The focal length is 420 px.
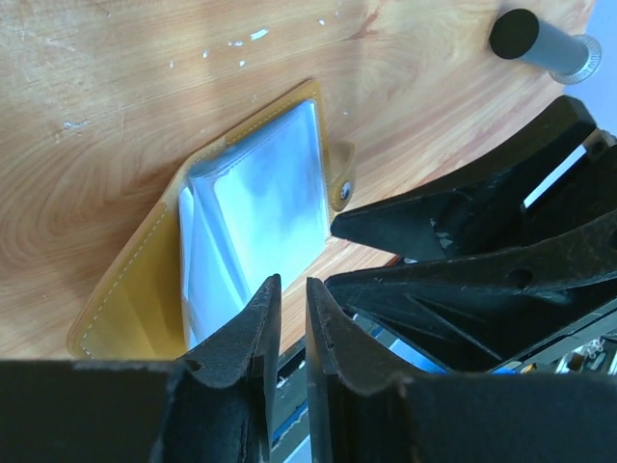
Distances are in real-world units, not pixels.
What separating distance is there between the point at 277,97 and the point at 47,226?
10.7 cm

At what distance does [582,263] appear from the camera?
5.46 inches

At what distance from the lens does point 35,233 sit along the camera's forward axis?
13.1 centimetres

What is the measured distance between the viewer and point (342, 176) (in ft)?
0.77

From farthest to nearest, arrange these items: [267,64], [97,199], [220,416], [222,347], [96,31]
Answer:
[267,64]
[97,199]
[96,31]
[222,347]
[220,416]

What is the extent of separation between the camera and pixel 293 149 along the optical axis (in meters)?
0.19

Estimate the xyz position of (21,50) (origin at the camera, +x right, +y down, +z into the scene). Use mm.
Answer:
(-77, -48, 109)

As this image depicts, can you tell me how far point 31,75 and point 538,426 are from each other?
0.450ft

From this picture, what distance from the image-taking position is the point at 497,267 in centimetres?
15.7

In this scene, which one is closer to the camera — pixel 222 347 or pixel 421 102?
pixel 222 347

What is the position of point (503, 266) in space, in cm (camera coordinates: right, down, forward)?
(7.2, 1.3, 15.6)

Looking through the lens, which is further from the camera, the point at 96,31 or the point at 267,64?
the point at 267,64

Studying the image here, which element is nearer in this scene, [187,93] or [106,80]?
[106,80]

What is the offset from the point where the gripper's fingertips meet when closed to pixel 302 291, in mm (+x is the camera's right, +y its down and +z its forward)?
(1, 22, 133)

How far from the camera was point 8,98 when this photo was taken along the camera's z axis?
0.363 ft

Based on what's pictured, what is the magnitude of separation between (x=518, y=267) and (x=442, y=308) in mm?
38

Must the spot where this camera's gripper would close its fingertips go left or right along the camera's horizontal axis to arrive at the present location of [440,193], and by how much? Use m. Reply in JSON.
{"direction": "right", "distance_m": 0.066}

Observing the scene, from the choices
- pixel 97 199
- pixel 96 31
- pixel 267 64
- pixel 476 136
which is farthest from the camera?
pixel 476 136

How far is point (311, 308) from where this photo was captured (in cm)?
11.2

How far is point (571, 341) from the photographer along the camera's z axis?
0.556 feet

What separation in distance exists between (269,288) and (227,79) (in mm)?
88

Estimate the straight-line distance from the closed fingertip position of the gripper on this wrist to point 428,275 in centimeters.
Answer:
5.8

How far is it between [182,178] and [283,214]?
5.9 centimetres

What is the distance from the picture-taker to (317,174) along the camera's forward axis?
8.46 inches

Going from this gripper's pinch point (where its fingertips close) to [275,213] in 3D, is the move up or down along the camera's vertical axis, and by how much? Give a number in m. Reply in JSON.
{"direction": "up", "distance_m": 0.027}

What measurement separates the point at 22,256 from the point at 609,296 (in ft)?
0.64

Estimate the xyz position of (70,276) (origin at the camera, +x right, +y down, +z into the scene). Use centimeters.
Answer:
(-8.6, 1.6, 14.7)
